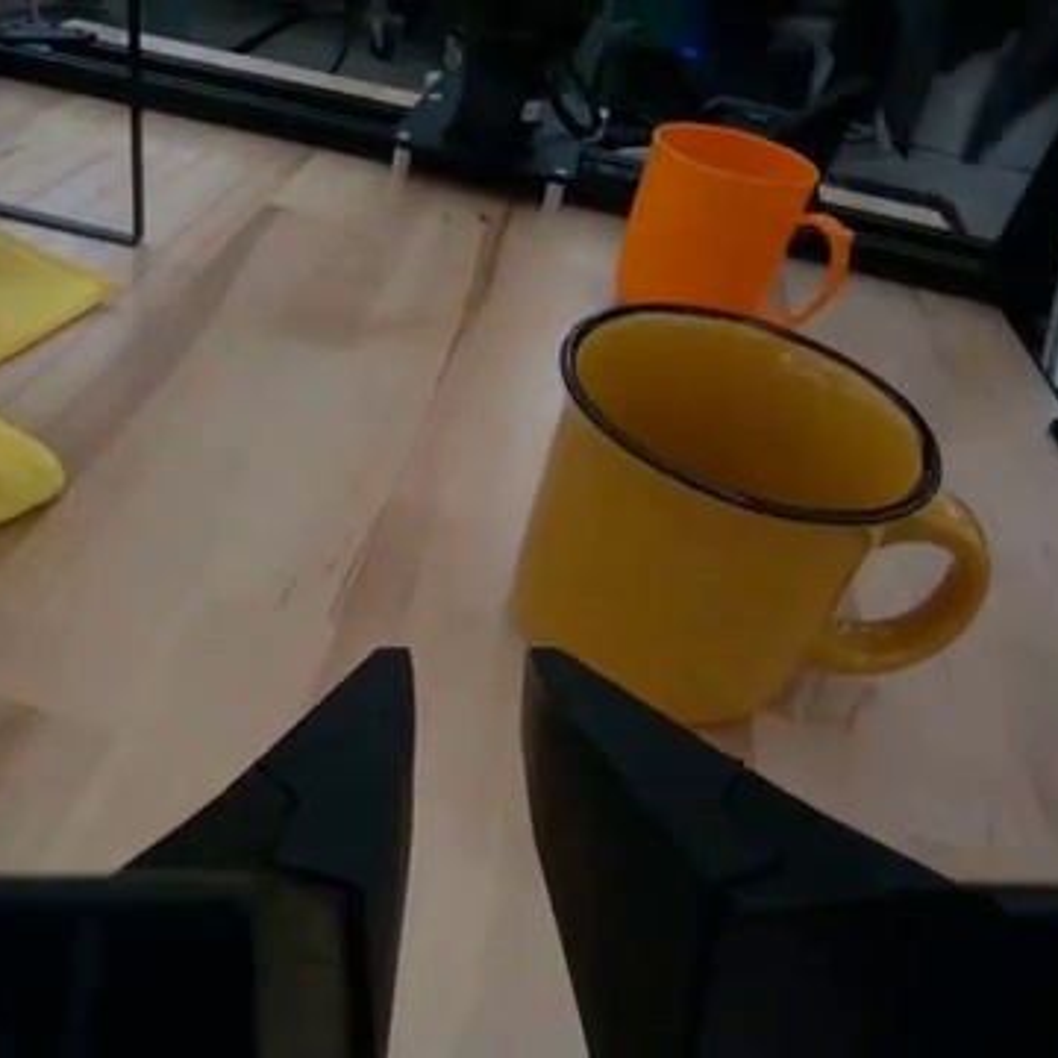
Would the orange mug at pixel (x=727, y=186) be cut away before the middle if you cropped the photo bit by bit from its right side?
[a] yes
[b] no
a

Suppose the image is mirrored so that its left and right trade places. Is the amber mug at pixel (x=721, y=504) then on the right or left side?
[a] left
[b] right
a

With focus locked on the orange mug at pixel (x=727, y=186), does the amber mug at pixel (x=721, y=504) sit in front of the focus or behind the focus?
[a] in front of the focus
[b] behind the focus
a

